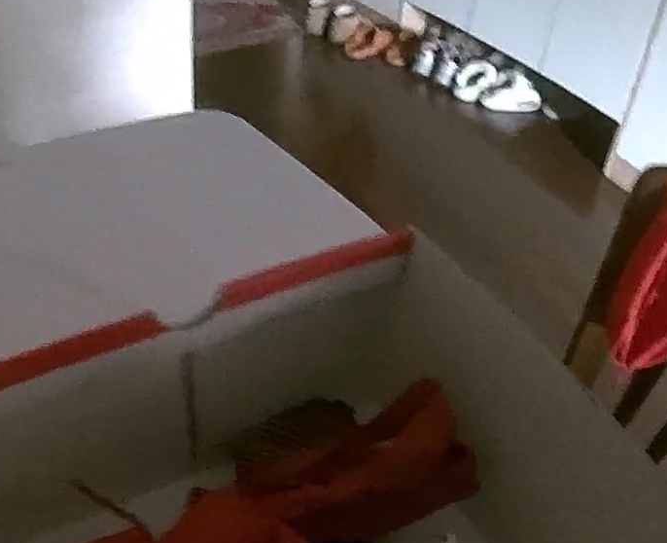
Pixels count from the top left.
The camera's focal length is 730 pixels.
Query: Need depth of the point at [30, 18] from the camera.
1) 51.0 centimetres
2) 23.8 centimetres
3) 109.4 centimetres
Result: 3
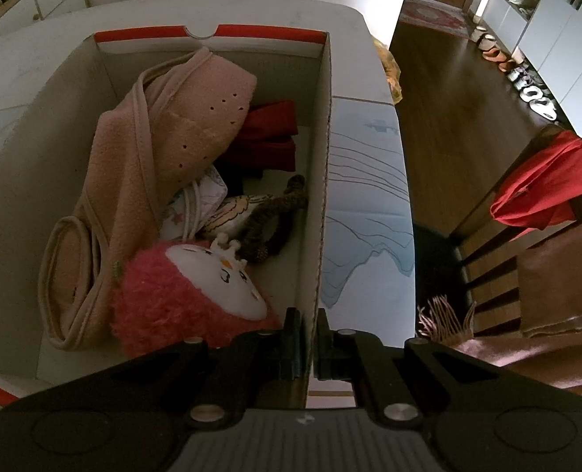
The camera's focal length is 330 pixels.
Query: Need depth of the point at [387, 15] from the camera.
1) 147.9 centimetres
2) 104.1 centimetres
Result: 2
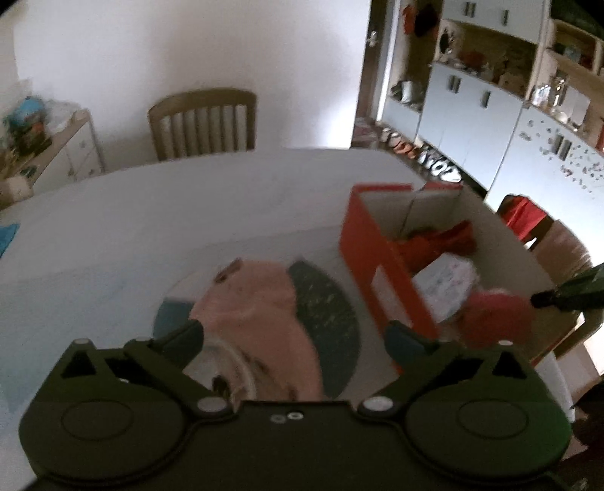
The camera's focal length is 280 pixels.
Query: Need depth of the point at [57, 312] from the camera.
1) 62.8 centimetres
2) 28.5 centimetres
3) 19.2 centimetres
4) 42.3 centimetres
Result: 2
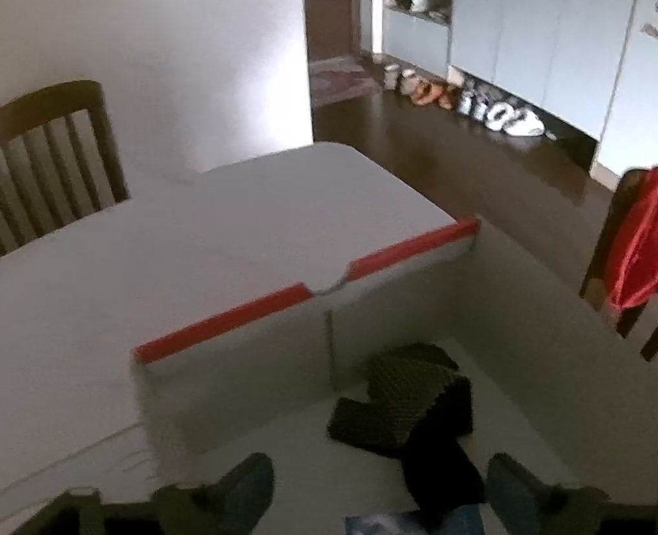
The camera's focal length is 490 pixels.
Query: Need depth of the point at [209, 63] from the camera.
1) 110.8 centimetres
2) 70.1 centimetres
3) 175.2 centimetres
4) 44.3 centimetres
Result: 1
